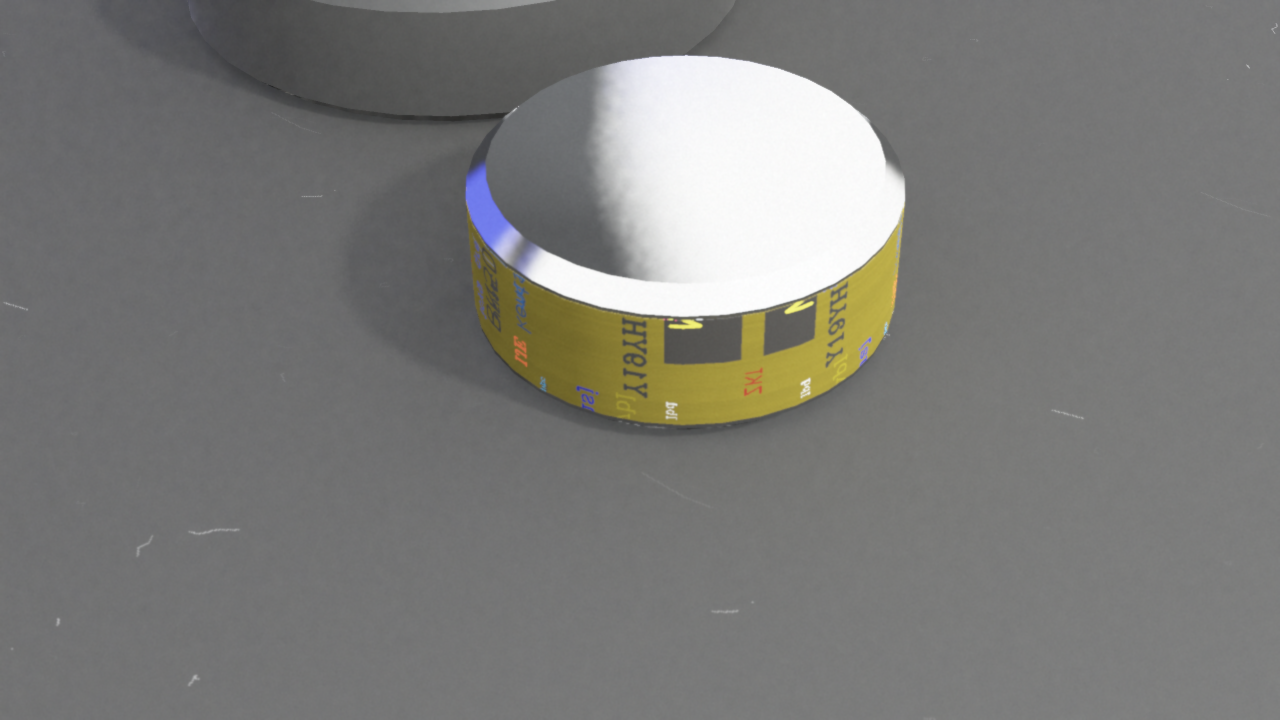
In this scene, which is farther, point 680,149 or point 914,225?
point 914,225

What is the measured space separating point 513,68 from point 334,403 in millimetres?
102

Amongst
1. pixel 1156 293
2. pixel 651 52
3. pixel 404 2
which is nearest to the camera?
pixel 1156 293

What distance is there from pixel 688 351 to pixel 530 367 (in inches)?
1.38

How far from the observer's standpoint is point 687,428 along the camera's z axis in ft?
1.135

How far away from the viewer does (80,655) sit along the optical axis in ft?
1.016

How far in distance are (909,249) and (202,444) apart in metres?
0.151

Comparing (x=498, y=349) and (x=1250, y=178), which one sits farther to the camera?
(x=1250, y=178)

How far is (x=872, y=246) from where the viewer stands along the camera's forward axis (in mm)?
340

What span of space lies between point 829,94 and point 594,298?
0.077 m

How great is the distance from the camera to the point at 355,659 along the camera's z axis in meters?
0.308

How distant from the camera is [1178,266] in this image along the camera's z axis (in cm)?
38.7

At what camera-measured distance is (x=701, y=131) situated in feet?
1.195

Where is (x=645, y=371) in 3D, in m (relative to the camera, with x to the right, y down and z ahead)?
(0.001, 0.002, 0.336)

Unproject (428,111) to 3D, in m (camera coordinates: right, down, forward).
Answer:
(-0.049, -0.057, 0.426)

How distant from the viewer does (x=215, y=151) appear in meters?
0.423

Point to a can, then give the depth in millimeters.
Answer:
(685, 241), 337 millimeters

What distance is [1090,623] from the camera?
312 mm
